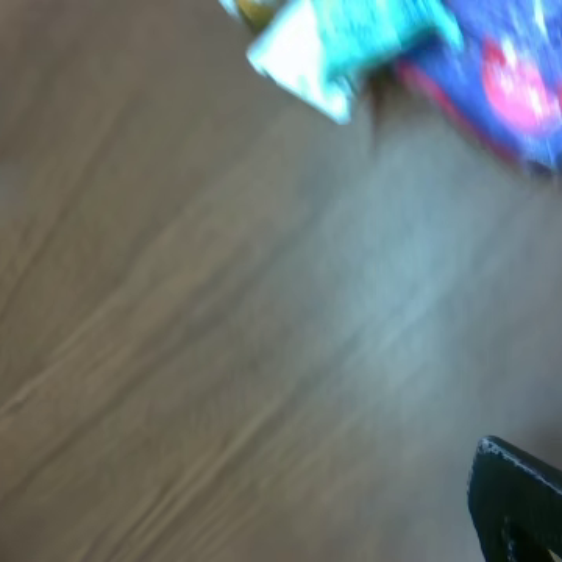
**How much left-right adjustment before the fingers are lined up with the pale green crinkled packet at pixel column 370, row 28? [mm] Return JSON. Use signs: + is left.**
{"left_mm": -80}

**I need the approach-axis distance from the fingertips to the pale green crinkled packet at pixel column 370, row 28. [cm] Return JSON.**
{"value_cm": 23.7}

